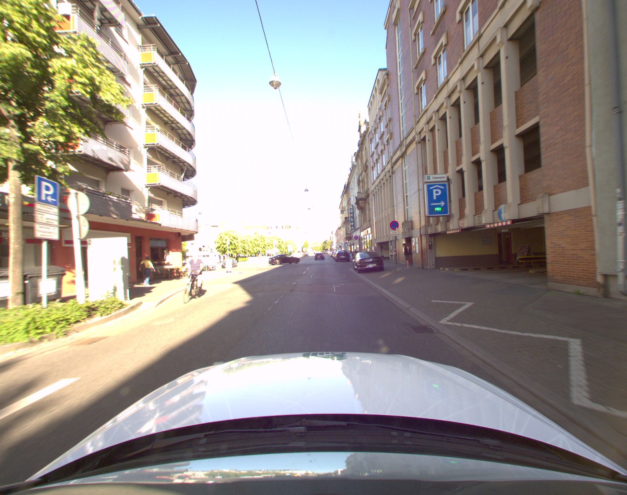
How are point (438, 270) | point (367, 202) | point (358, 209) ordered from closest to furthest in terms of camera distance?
point (438, 270) → point (367, 202) → point (358, 209)

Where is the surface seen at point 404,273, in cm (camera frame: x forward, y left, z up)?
(1529, -524, -148)

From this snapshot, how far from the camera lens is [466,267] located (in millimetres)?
14487

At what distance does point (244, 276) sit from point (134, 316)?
1240 cm

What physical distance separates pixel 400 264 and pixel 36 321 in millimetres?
20232

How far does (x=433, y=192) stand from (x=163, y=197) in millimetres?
19629

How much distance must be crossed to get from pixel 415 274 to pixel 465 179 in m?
5.43

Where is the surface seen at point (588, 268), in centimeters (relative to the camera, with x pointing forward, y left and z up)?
(635, -667, -51)

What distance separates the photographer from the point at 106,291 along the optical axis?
10.4 m

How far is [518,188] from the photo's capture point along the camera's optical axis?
8.71 metres

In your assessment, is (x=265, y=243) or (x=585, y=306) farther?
(x=265, y=243)

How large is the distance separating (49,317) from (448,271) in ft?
50.5

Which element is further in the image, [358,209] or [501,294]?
[358,209]

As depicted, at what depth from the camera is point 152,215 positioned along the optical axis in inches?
747

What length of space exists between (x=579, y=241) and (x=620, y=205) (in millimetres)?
1388

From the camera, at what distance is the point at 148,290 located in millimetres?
13988

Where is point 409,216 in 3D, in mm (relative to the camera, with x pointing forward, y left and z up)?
(20231, -7260, 2324)

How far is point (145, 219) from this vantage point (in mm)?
18989

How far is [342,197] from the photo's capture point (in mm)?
77779

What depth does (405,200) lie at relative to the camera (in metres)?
20.8

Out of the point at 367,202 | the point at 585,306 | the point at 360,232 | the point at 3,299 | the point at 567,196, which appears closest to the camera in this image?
the point at 585,306

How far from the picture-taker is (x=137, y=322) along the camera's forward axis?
7.19 m

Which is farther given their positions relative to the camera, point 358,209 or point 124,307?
point 358,209
